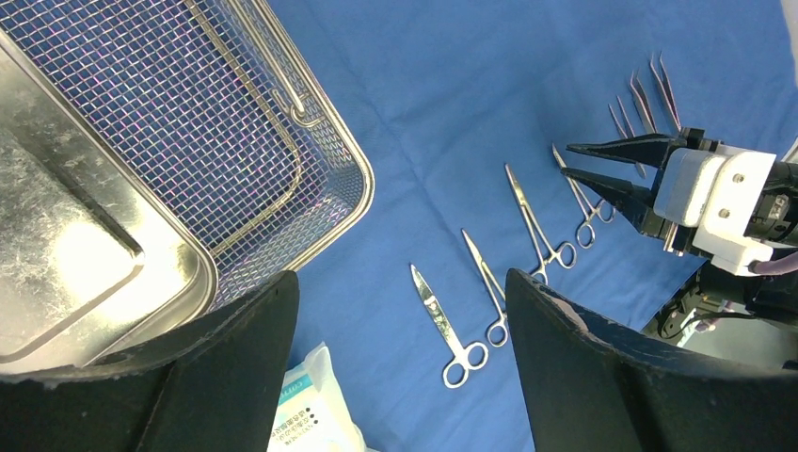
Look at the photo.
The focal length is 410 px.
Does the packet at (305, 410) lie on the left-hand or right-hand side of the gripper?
left
